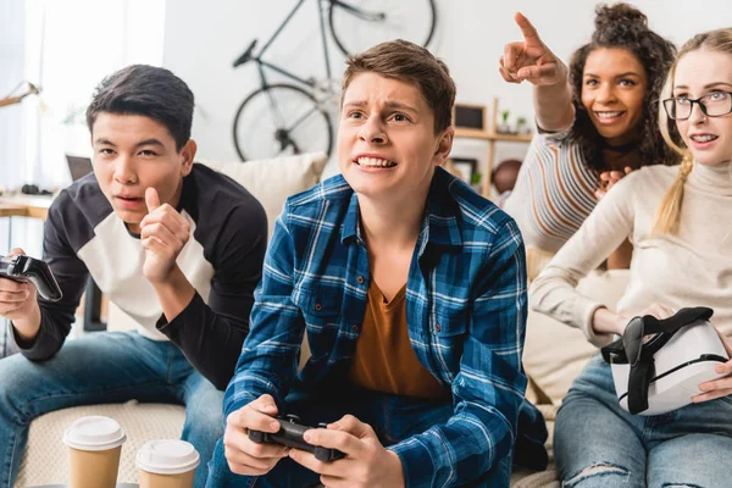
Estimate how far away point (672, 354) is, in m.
1.21
